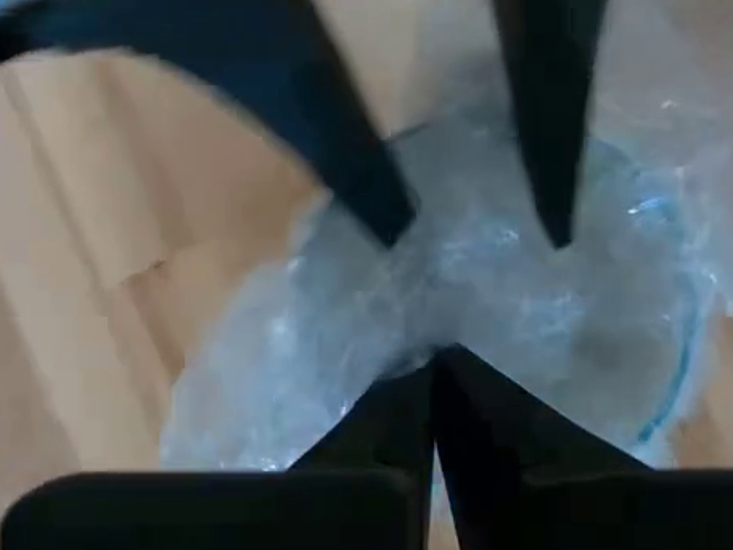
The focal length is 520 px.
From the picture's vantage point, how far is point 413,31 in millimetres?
224

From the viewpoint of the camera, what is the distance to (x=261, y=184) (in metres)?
0.227

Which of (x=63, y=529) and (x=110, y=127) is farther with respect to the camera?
(x=110, y=127)

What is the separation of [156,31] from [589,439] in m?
0.081

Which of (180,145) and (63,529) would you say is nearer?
(63,529)

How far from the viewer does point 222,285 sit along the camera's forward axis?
0.226m

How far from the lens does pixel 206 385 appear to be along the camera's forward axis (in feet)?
0.729

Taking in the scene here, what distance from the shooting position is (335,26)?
0.227 meters

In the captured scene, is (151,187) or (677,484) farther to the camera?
(151,187)

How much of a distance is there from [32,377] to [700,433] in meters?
0.284

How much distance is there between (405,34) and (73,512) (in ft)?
0.744

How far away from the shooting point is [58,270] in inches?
9.15

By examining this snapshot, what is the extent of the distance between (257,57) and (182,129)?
16.3cm

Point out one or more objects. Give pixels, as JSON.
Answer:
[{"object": "bubble wrap", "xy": [487, 288]}]

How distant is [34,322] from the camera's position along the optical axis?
0.232m

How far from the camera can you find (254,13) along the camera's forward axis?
7.6 cm

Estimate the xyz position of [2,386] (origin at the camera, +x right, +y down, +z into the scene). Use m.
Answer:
(-0.158, 0.049, 0.232)

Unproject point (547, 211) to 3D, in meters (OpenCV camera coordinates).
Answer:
(0.035, -0.012, 0.100)
